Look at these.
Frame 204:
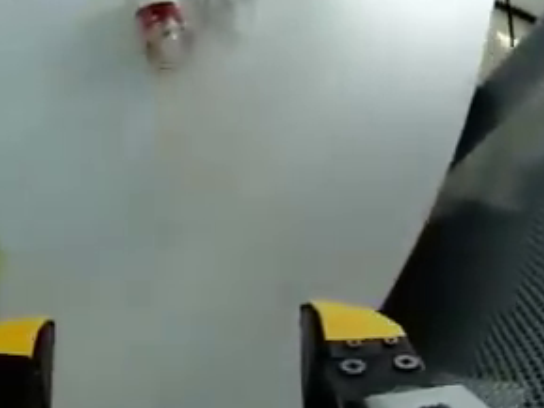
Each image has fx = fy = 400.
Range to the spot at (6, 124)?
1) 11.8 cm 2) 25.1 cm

2

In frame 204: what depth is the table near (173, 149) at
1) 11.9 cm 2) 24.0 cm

2

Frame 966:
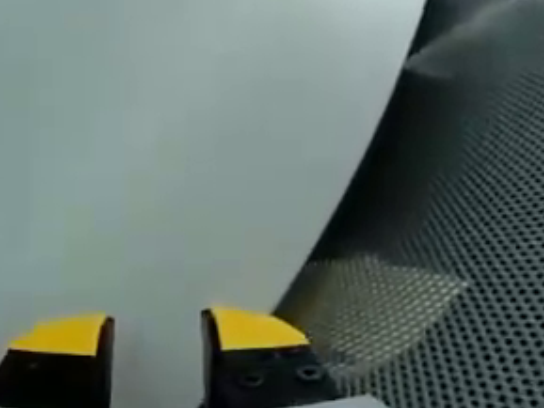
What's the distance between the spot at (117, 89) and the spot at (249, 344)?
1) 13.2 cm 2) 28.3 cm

1

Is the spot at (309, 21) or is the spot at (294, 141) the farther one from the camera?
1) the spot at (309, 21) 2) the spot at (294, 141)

1

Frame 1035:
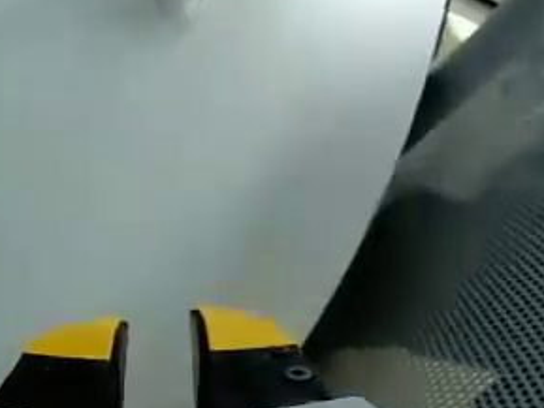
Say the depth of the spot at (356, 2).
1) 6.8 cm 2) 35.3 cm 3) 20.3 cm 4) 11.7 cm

2

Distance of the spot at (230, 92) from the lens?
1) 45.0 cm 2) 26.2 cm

2

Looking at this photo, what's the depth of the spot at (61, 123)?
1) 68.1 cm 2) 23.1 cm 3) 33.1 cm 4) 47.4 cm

2

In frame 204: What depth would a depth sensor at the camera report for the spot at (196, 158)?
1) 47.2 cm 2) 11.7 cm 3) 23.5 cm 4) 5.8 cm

3

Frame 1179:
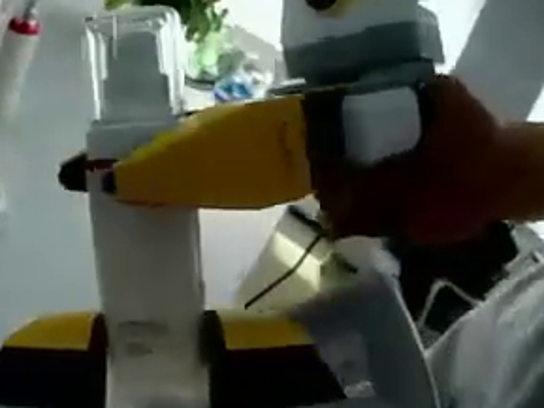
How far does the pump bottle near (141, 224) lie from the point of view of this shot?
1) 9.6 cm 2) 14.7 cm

1

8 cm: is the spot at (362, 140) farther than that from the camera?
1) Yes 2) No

1

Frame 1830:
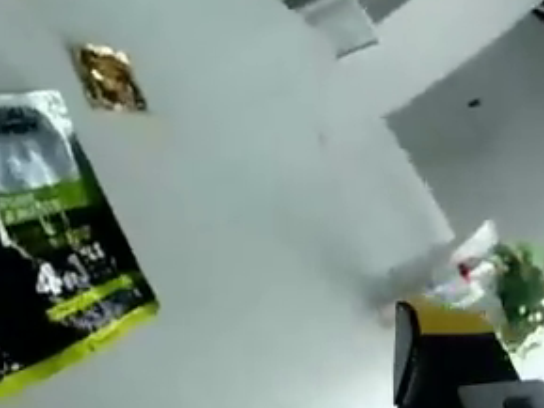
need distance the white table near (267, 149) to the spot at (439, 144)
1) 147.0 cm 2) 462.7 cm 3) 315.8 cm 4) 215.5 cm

3

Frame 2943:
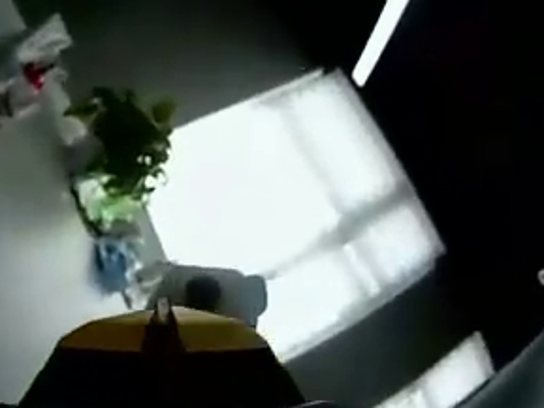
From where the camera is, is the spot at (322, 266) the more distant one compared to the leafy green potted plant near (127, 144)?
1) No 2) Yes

2

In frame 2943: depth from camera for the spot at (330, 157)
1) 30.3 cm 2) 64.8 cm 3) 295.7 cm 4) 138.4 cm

3

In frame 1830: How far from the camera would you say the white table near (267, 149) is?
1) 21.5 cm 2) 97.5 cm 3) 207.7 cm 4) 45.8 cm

4

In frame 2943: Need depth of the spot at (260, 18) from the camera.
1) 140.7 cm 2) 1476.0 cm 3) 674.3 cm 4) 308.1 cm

4

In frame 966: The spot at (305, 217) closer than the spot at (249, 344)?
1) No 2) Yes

1

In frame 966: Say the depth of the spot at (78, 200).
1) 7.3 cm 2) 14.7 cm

2

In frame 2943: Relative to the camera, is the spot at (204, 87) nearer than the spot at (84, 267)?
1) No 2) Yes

1

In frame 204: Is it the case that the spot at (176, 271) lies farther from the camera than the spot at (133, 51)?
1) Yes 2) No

2

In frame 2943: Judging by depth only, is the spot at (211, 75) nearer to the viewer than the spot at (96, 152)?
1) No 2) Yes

1

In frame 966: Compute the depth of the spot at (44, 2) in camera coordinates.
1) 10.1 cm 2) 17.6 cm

2

